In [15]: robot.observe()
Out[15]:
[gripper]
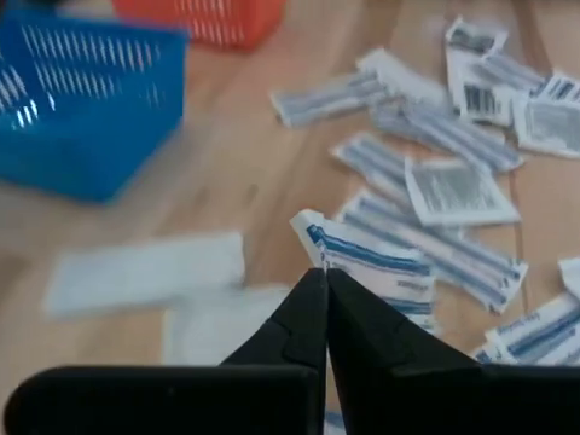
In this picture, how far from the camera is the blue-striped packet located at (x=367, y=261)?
0.186 meters

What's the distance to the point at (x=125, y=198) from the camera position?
0.220 meters

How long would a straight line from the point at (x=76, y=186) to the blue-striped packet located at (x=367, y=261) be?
0.154 meters

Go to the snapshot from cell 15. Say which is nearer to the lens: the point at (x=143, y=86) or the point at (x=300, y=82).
the point at (x=143, y=86)

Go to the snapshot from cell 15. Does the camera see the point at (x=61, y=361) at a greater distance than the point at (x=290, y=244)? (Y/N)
N

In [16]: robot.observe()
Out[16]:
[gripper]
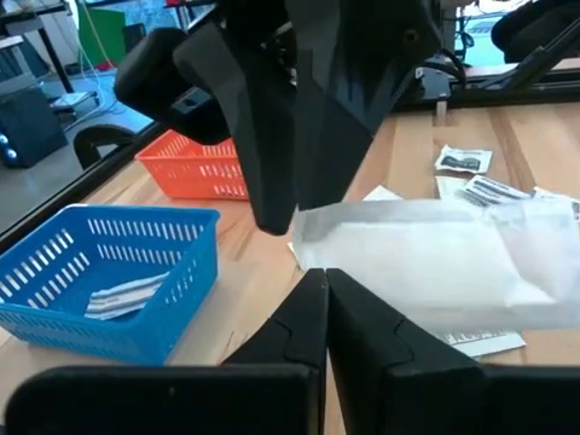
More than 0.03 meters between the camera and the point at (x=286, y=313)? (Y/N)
Y

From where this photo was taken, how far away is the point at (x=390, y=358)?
0.060 meters

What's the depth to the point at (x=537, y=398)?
0.035 meters

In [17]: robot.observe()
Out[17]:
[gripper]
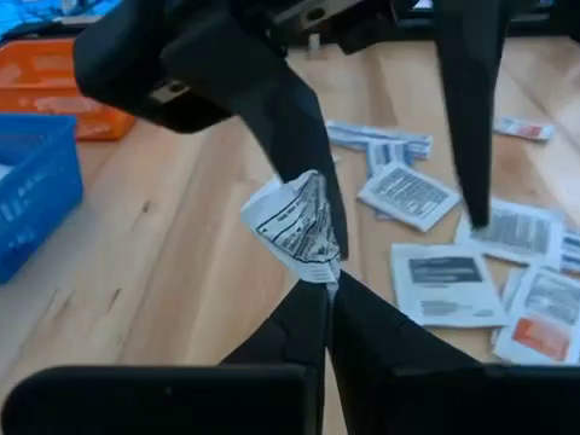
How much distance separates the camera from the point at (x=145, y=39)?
0.131 meters

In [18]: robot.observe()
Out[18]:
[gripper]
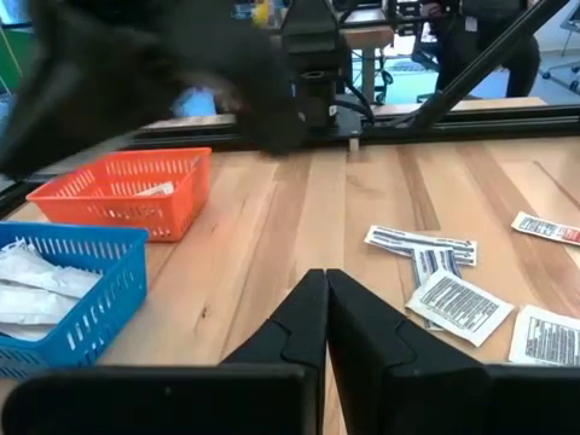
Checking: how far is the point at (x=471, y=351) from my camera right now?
0.243 meters

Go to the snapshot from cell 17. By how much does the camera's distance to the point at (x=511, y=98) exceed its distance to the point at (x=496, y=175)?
0.089 meters

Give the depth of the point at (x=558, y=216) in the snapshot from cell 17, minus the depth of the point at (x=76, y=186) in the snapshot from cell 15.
0.042 meters

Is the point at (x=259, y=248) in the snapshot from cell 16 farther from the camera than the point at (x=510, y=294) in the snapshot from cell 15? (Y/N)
Y

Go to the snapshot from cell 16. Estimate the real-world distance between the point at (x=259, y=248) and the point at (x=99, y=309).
0.135 meters

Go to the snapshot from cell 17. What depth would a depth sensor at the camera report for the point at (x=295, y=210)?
0.106 meters

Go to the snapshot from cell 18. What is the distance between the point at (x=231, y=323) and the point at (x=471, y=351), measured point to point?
0.164 meters

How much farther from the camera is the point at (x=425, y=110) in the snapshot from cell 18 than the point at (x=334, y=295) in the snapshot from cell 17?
0.445 meters

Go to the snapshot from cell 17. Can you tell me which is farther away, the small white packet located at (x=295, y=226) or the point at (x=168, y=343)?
the point at (x=168, y=343)

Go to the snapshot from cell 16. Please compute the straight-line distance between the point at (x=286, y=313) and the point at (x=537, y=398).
0.048 meters

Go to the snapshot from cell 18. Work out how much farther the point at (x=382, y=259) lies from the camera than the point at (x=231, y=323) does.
0.046 meters

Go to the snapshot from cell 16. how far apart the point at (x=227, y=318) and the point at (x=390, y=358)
0.232 meters

